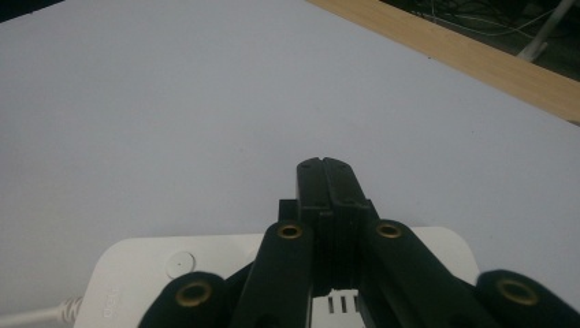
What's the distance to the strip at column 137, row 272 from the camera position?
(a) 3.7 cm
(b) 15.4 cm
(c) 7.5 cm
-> b
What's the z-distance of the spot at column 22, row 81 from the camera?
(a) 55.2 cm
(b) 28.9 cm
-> b
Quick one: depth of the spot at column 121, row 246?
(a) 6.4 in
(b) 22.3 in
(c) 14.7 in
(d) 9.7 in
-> a
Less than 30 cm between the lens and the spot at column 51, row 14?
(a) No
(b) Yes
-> a
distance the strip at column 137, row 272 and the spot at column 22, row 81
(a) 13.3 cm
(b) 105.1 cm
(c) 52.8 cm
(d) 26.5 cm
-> d
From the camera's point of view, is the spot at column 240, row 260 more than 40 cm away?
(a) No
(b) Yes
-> a
